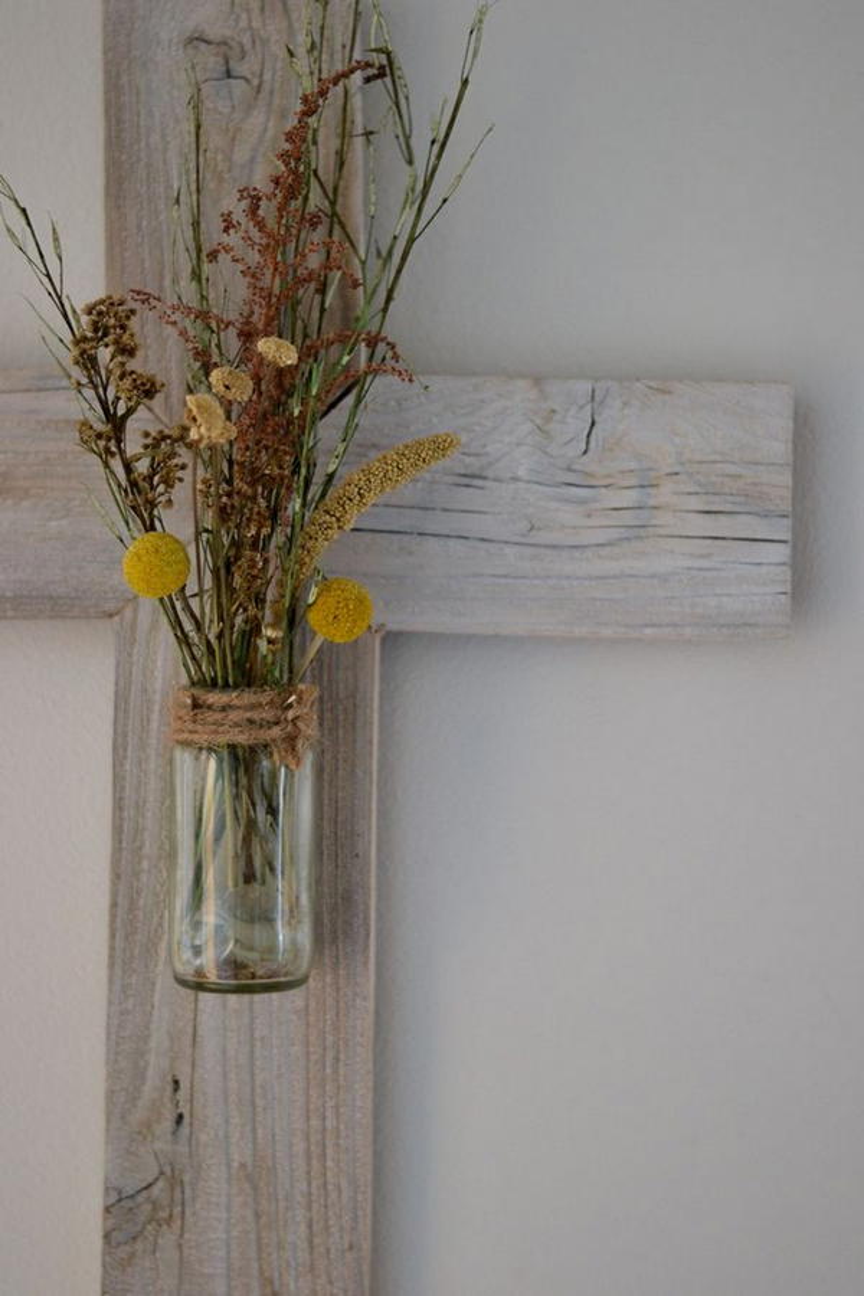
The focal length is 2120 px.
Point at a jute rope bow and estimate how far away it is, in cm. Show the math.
Pixel: (248, 719)
Endpoints: (172, 714), (317, 723)
Span in pixels = sqrt((317 - 172)**2 + (723 - 714)**2) = 145 px
True span ~ 5.4 cm
Distance from the camera = focal length * true span / span in pixels = 2120 * 5.4 / 145 = 79.0 cm
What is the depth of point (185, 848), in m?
0.80
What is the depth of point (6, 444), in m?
0.85
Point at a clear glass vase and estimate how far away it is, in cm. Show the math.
Pixel: (242, 869)
Endpoints: (242, 748), (242, 992)
Span in pixels = 992 - 748 = 244 px
True span ~ 9.1 cm
Distance from the camera = focal length * true span / span in pixels = 2120 * 9.1 / 244 = 79.1 cm
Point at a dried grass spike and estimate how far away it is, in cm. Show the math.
Pixel: (367, 493)
Endpoints: (297, 563), (451, 432)
Span in pixels = sqrt((451 - 297)**2 + (563 - 432)**2) = 202 px
True span ~ 7.4 cm
Distance from the camera = focal length * true span / span in pixels = 2120 * 7.4 / 202 = 77.7 cm
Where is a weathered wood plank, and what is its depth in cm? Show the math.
Pixel: (582, 507)
Endpoints: (331, 550), (789, 503)
Span in pixels = sqrt((789 - 331)**2 + (550 - 503)**2) = 460 px
True span ~ 18.5 cm
Distance from the camera = focal length * true span / span in pixels = 2120 * 18.5 / 460 = 85.3 cm
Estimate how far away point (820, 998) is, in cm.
87.6
